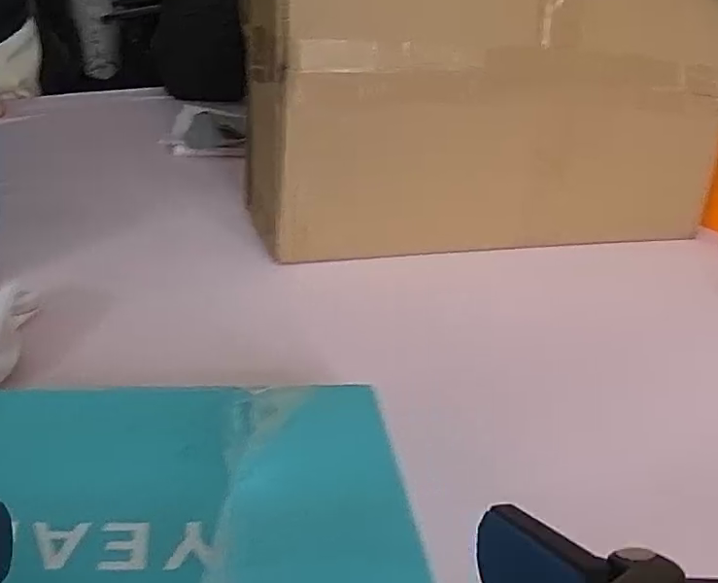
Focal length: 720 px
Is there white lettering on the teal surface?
Yes, there is.

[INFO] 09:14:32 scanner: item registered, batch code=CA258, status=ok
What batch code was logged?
Batch code CA258

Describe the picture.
A large brown cardboard box and a teal box-like object with white lettering sit on a pale pink surface, with dark gripper parts at the bottom edge.

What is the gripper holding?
The gripper doesn't appear to be holding anything.

Depth order question: does the point at (37, 431) come after the cardboard box near (479, 76) going away from the camera?
No

